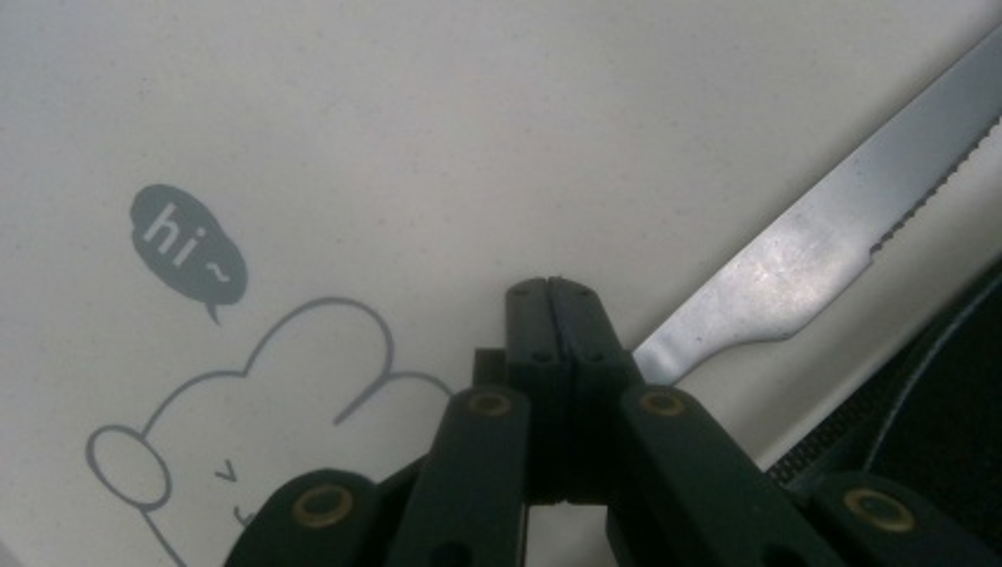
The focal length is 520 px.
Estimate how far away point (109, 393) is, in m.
0.115
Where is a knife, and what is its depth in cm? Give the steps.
Location: (816, 253)
Edges: (812, 189), (870, 255)
Apparent size = sqrt((870 - 812)^2 + (255 - 189)^2) = 88 px
True size: about 1.9 cm
Depth = focal length * true size / apparent size = 520 * 1.9 / 88 = 11.2 cm
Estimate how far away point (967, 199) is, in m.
0.108
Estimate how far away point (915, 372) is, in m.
0.094
